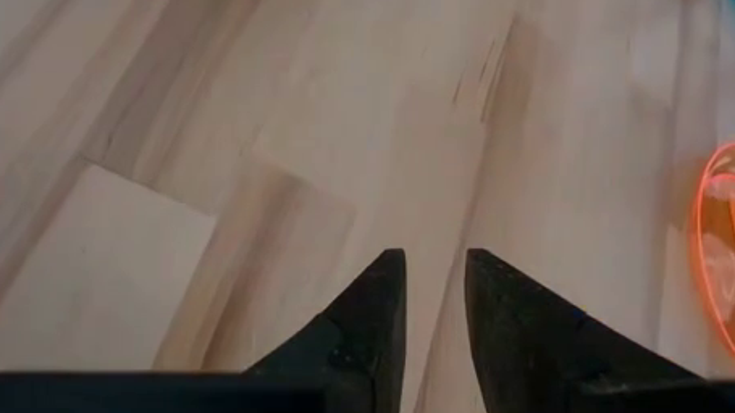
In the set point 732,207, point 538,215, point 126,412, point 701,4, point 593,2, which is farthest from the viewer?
point 701,4

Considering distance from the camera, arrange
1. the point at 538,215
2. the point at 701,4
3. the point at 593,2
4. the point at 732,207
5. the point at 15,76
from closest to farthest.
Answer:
1. the point at 15,76
2. the point at 538,215
3. the point at 593,2
4. the point at 732,207
5. the point at 701,4

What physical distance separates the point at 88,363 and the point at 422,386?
0.368ft

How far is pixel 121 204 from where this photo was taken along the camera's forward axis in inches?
6.37

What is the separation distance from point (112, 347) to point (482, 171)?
0.517ft

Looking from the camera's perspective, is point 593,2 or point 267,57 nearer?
point 267,57

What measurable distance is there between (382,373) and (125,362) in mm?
118

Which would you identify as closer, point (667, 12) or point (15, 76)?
point (15, 76)

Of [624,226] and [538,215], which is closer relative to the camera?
[538,215]

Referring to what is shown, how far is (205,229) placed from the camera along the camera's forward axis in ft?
0.564

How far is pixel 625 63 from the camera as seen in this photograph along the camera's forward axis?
305mm

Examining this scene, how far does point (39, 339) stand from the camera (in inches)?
5.75

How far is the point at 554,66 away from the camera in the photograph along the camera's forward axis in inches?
10.72

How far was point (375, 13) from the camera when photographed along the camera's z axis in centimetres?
22.2

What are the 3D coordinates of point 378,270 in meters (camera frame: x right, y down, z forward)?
(0.002, 0.011, 0.095)

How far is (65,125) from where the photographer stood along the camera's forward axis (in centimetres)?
15.8

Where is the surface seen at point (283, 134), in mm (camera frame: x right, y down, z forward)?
(-30, -26, 191)

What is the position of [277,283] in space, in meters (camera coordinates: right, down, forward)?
(-0.030, 0.026, 0.180)

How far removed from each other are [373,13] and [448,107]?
5.2cm

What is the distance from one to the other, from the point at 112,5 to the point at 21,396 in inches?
6.57

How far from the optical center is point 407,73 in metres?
0.224

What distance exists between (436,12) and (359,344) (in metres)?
0.206

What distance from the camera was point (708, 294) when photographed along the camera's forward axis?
0.295 m
